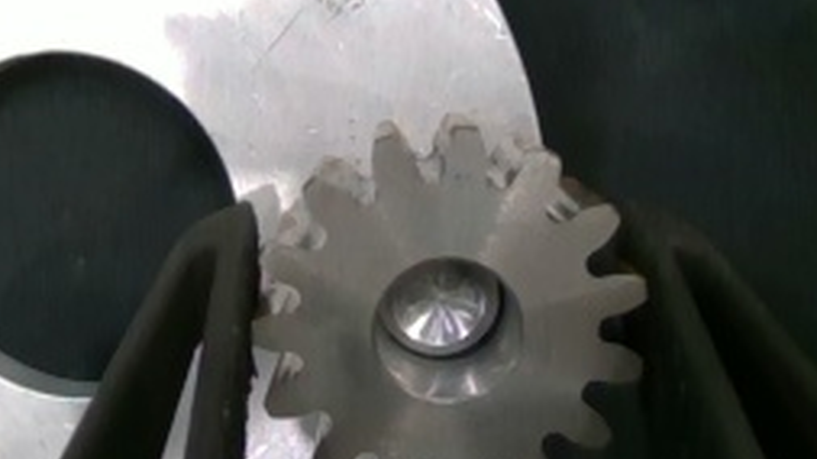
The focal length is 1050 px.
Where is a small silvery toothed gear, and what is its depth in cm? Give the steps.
Pixel: (440, 305)
Opposite edges: (270, 309), (602, 325)
Apparent size = √((602 - 270)² + (325 - 309)²) = 332 px
Real size ≈ 3.4 cm
Depth = focal length × real size / apparent size = 1050 × 3.4 / 332 = 10.8 cm
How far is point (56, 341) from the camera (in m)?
0.165
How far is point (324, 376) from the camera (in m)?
0.110
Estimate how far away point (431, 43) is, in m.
0.142
